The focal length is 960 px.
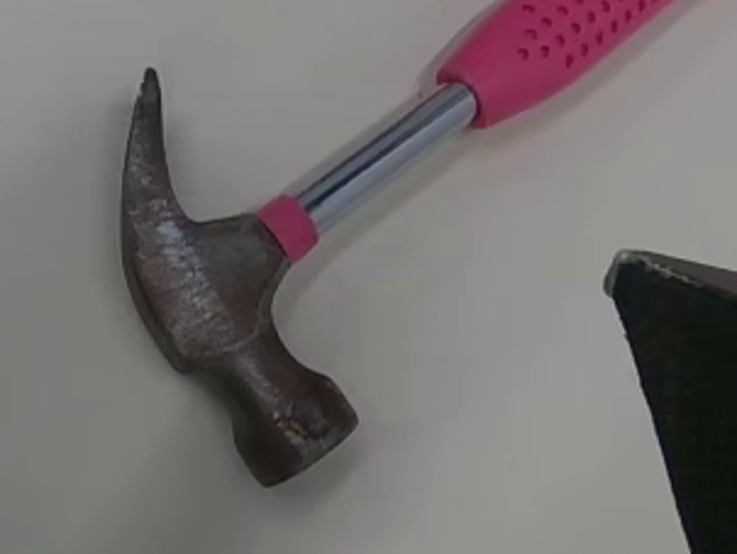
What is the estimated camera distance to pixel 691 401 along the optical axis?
0.308 ft

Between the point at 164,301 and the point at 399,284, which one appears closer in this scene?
the point at 164,301

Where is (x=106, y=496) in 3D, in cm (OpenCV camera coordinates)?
(-4.4, 3.7, 16.0)

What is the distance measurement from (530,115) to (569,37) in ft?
0.058

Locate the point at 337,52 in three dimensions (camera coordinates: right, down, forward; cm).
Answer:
(-0.6, -4.5, 19.2)

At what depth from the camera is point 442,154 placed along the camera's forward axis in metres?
0.193

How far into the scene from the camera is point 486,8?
206mm

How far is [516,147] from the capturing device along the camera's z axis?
0.652 ft

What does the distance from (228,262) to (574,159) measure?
0.264 ft

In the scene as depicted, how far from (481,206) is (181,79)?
64 millimetres

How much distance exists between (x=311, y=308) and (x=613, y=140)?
76 mm

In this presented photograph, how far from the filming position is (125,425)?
0.537ft

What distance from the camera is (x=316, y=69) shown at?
0.190m

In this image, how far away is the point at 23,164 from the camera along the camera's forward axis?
16.7 centimetres

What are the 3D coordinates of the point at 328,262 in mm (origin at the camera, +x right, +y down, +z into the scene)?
(-8, -3, 180)

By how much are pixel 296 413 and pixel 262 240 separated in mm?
30

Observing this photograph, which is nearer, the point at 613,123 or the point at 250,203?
the point at 250,203

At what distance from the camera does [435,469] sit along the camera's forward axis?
17.6 centimetres

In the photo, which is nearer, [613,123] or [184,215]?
[184,215]

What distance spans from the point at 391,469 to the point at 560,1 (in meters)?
0.100

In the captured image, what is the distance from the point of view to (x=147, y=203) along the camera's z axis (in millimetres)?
160
